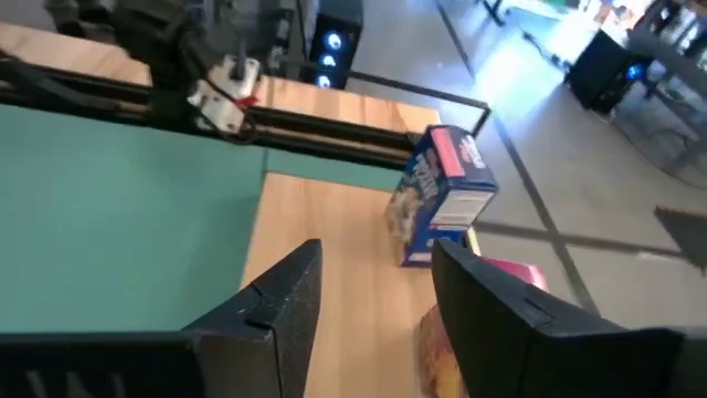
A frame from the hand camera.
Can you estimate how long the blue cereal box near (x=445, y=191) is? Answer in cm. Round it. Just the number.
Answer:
11
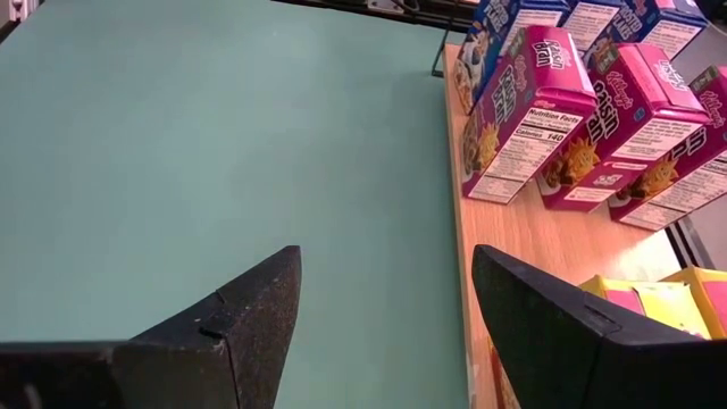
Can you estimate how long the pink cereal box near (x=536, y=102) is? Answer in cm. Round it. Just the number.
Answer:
13
